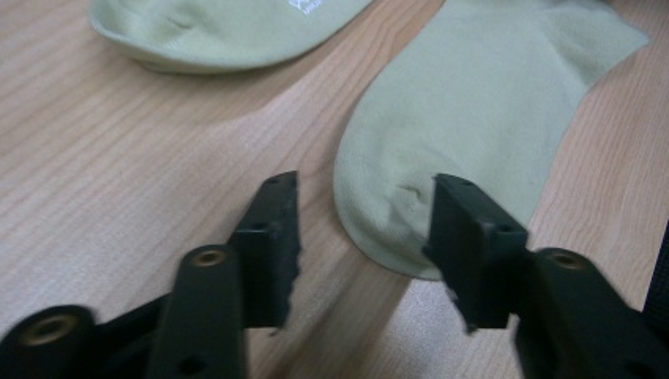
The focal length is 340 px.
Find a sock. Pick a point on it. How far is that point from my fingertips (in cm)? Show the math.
Where the fingertips would meet: pixel (365, 209), depth ≈ 11.2 cm
Sock: pixel (463, 114), depth ≈ 13.4 cm
Ahead = object depth − fingertip depth = 13.4 − 11.2 = 2.2 cm
Right of the fingertips ≈ 4.1 cm
Down from the fingertips ≈ -3.6 cm
Distance = √(ahead² + right² + down²) = √(2.2² + 4.1² + (-3.6)²) = 5.9 cm
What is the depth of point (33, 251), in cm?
9.5
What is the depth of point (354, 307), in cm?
10.2
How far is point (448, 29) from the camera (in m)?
0.151
